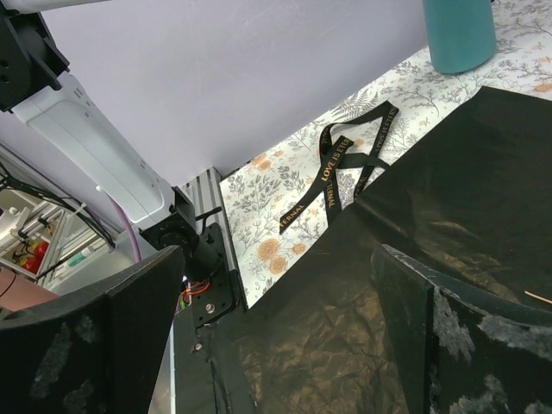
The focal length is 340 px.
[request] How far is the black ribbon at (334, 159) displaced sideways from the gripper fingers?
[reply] Right 9.2 cm.
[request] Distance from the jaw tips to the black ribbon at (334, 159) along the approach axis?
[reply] 33.8 cm.
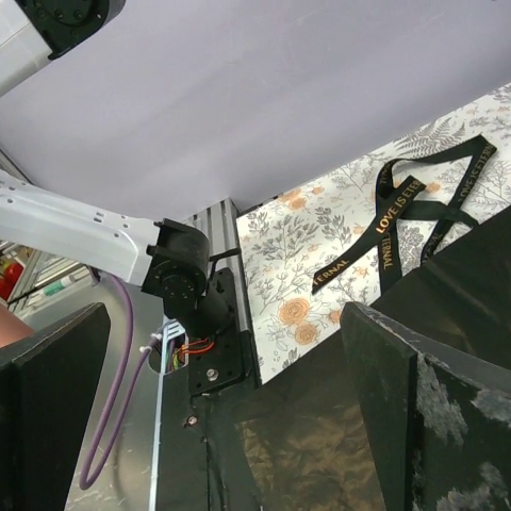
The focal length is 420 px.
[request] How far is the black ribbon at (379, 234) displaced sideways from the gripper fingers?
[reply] Right 19.1 cm.
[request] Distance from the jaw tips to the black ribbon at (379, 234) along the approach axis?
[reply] 27.3 cm.
